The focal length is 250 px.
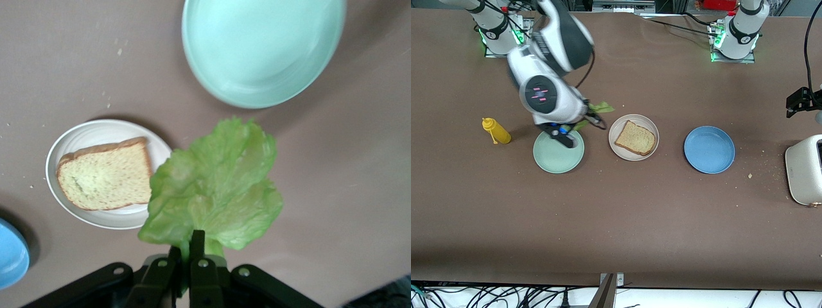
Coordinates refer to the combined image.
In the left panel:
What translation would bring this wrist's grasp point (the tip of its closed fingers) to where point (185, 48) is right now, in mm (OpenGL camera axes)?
(-16, 192, -144)

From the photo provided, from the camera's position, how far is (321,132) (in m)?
0.410

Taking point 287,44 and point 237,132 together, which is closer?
point 237,132

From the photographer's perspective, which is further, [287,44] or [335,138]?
[335,138]

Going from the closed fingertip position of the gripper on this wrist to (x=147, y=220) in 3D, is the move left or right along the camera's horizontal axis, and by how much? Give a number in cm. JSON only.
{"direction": "left", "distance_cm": 2.5}

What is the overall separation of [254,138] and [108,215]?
0.354 metres

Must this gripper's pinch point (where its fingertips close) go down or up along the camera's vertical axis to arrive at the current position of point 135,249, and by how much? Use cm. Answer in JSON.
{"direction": "down", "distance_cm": 12.8}

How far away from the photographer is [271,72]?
1.147 ft

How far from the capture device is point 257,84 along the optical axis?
0.354 m

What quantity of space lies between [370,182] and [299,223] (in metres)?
0.153

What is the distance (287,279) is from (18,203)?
0.576 meters

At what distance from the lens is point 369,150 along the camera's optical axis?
17.15 inches

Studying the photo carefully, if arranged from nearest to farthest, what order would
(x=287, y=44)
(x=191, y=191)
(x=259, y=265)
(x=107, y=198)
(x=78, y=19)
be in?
(x=191, y=191), (x=78, y=19), (x=287, y=44), (x=107, y=198), (x=259, y=265)

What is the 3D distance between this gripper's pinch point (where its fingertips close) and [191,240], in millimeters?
22

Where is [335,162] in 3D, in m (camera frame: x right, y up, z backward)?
(0.228, -0.012, -0.440)

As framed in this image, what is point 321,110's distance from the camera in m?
0.392

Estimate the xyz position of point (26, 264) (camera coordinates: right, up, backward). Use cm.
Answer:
(-33.1, -20.0, -44.9)

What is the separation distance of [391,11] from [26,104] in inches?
20.39

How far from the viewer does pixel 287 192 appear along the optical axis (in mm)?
461

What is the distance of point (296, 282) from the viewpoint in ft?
1.932

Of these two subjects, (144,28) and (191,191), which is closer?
(191,191)

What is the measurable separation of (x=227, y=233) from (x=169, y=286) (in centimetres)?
5.6

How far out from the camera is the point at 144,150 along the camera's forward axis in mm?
371

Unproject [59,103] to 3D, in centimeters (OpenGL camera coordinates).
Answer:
(-20.9, 7.3, -34.9)

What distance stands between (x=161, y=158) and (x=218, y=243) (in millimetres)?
252

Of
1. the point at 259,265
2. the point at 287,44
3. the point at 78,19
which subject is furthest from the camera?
the point at 259,265

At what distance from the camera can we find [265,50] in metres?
0.336
